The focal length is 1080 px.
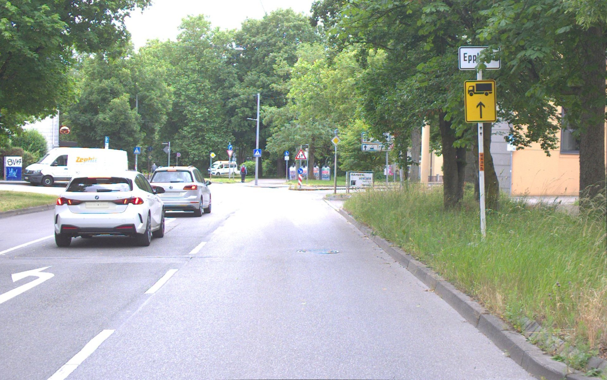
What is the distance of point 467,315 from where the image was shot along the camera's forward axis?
11.5m

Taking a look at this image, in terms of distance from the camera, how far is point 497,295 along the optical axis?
422 inches

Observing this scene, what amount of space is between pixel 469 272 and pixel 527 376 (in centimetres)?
412

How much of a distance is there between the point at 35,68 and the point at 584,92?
2466cm

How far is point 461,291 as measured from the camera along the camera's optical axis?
12515mm

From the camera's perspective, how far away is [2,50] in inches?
1602

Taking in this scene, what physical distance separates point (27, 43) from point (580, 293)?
29.1m

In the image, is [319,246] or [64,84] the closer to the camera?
[319,246]

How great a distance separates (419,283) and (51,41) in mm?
24858

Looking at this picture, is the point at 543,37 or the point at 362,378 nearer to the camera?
the point at 362,378

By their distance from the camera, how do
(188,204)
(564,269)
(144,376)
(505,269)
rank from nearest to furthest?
1. (144,376)
2. (564,269)
3. (505,269)
4. (188,204)

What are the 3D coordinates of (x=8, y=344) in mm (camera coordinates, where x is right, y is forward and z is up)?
(-2571, 9504, -1378)

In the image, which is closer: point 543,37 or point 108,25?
point 543,37

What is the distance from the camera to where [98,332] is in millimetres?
10157

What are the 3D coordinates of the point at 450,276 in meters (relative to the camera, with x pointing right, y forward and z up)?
(1.92, 13.97, -1.16)

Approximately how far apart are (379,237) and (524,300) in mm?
13737

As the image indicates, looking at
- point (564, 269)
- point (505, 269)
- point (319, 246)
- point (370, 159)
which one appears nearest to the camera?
point (564, 269)

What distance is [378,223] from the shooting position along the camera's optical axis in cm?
2577

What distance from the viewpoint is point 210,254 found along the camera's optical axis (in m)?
18.8

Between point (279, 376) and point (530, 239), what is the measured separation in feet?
16.2

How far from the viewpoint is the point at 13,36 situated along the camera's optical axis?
1436 inches

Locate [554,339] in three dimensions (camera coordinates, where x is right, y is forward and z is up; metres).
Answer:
(1.94, 8.34, -1.17)

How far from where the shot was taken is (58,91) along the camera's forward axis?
42616 mm
